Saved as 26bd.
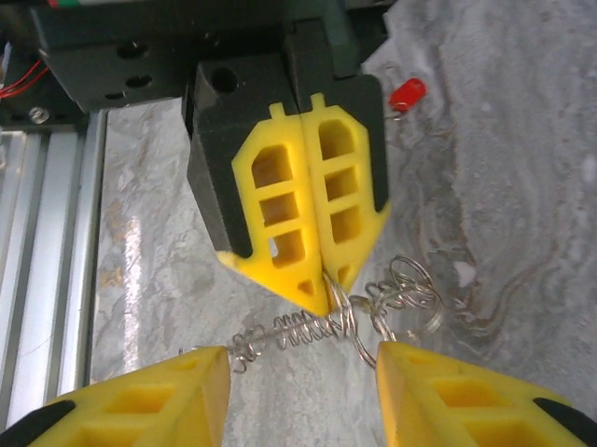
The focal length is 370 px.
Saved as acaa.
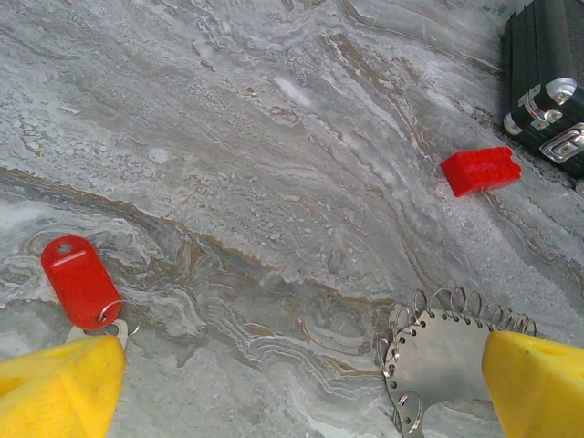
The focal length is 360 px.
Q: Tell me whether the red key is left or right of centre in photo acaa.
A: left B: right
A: A
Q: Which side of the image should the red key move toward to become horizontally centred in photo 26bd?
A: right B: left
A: B
